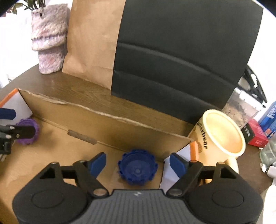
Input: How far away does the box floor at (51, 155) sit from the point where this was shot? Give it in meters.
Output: 0.168
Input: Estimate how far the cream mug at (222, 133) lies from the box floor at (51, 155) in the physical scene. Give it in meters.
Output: 0.303
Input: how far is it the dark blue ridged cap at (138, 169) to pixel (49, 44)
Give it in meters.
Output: 0.404
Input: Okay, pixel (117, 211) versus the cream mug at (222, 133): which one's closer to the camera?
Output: pixel (117, 211)
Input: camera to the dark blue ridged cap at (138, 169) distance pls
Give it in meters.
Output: 0.170
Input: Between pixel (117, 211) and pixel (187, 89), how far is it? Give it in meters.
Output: 0.242
